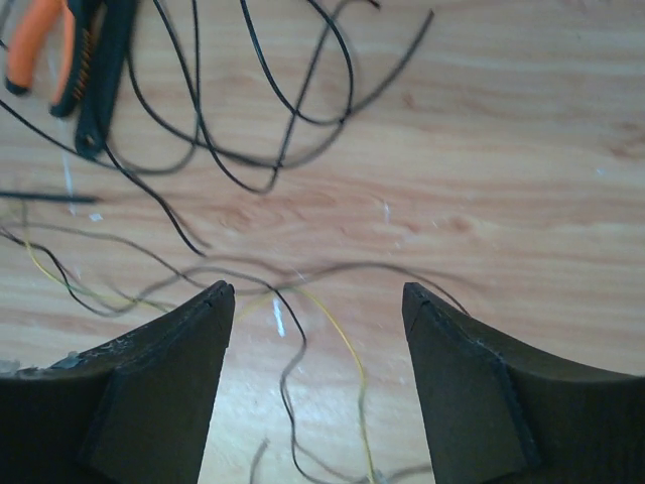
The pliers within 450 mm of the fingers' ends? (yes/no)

Yes

